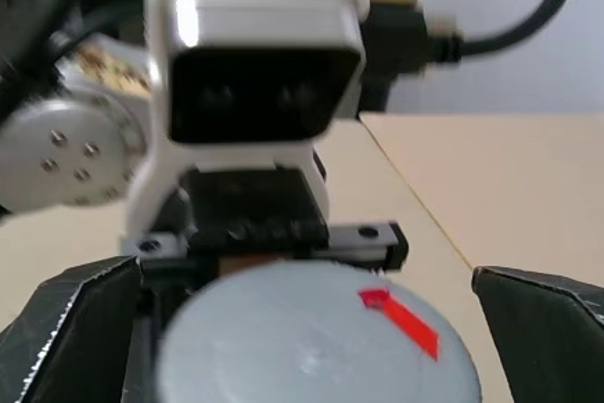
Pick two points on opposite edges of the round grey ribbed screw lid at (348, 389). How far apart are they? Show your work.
Real span: about 5.0 cm
Endpoints: (158, 389), (480, 389)
Span in the image = 480 - 158 = 322 px
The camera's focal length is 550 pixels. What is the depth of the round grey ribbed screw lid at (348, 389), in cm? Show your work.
Depth = focal length * real span / span in the image = 550 * 5.0 / 322 = 8.5 cm
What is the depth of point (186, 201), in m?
0.141
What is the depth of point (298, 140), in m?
0.144
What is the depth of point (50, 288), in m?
0.075
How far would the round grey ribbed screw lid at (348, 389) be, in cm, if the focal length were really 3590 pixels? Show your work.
Depth = focal length * real span / span in the image = 3590 * 5.0 / 322 = 55.7 cm
